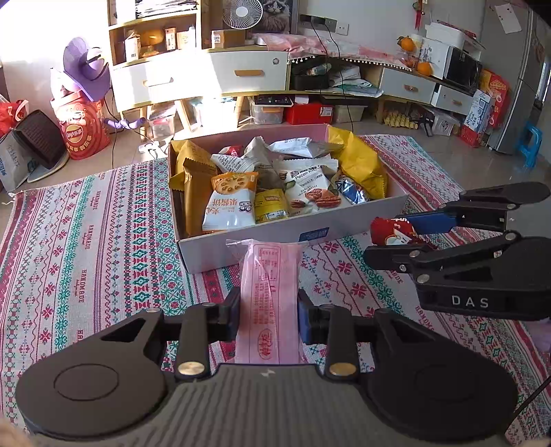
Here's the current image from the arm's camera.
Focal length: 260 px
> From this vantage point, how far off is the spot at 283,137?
Around 374 millimetres.
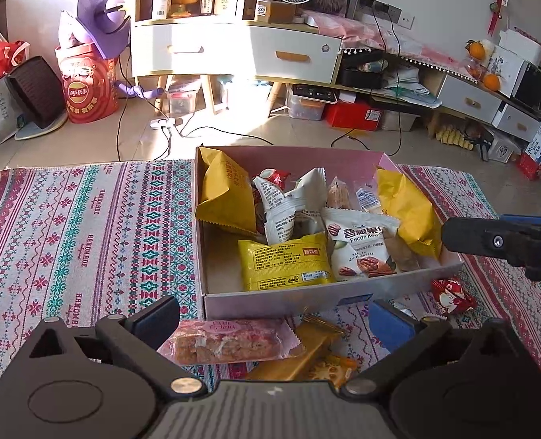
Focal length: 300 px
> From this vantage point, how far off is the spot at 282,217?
Around 267 millimetres.
